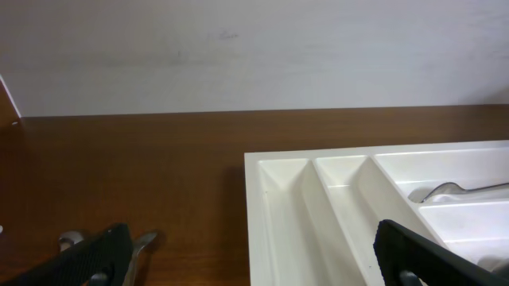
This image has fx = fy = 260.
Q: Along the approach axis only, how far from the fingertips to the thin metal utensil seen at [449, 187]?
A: approximately 22.5 cm
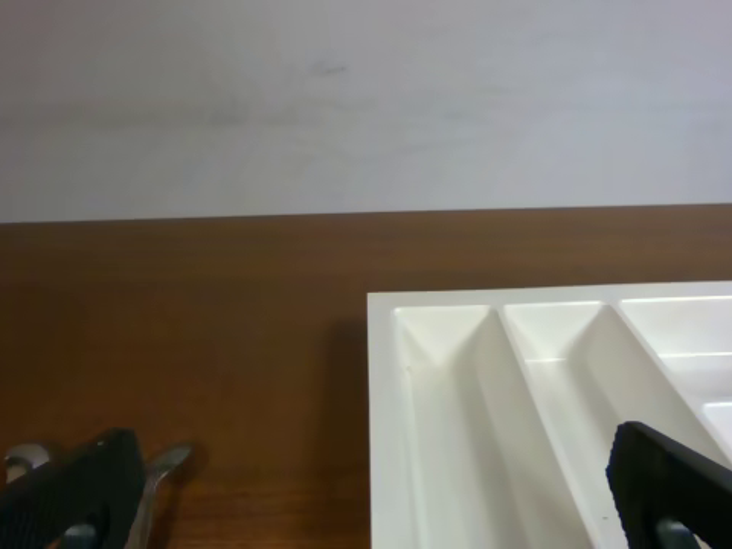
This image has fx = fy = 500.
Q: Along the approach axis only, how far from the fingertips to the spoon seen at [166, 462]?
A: approximately 14.2 cm
